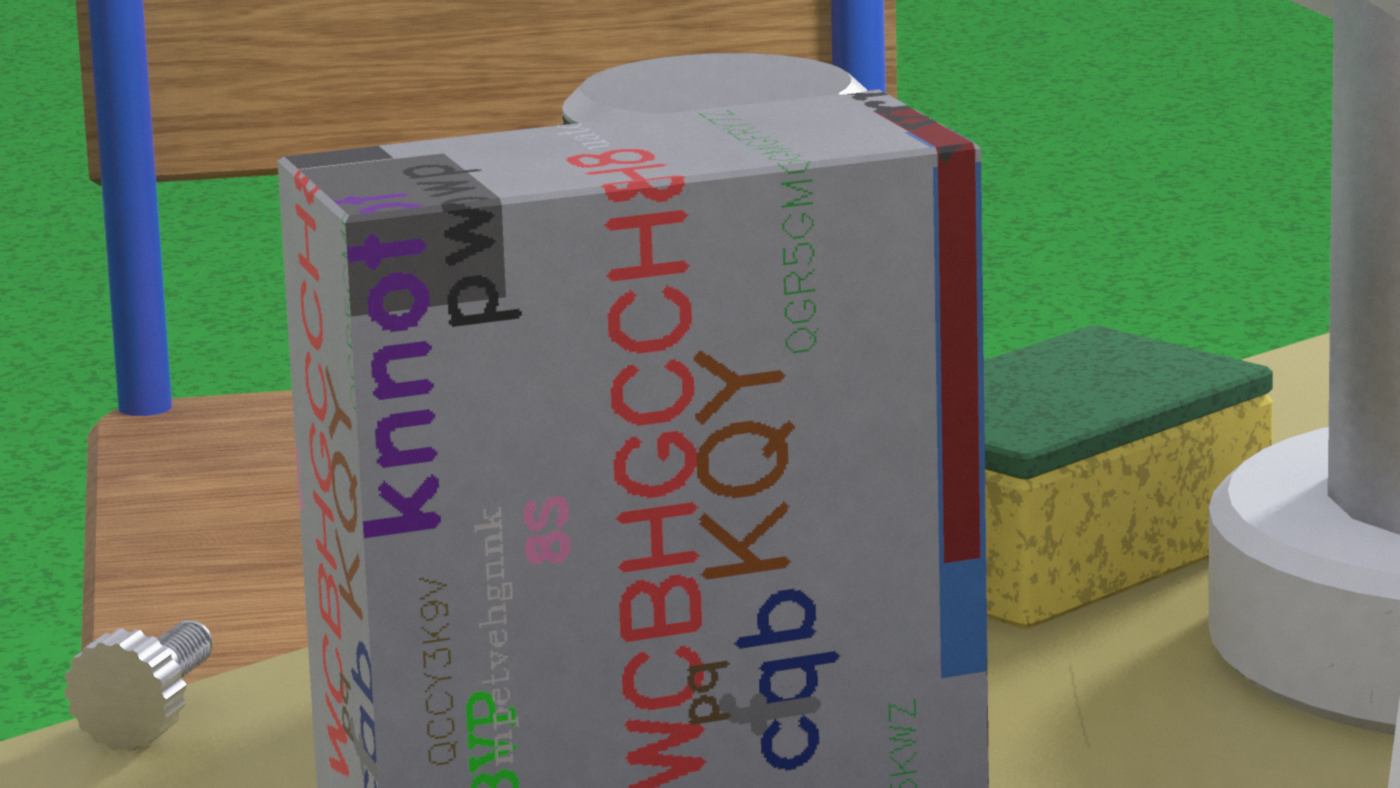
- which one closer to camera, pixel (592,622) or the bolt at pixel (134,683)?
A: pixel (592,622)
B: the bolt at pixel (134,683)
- A
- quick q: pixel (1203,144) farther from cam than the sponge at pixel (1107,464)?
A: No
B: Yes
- B
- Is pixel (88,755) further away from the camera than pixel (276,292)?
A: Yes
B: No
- B
